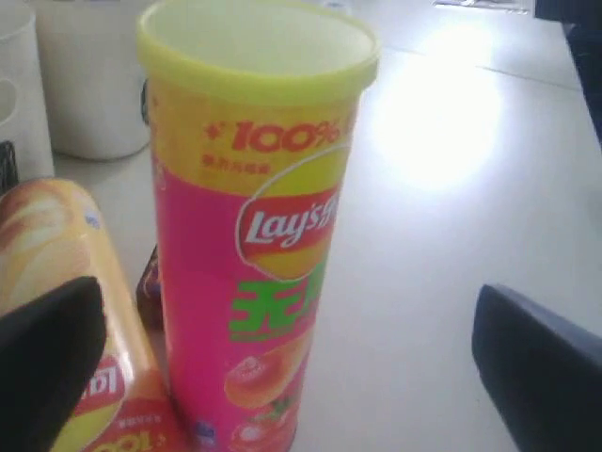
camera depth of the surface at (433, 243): 0.377 m.
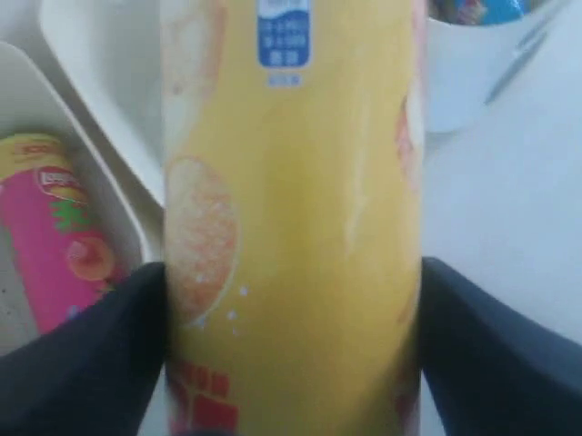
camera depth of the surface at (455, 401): 0.094 m.
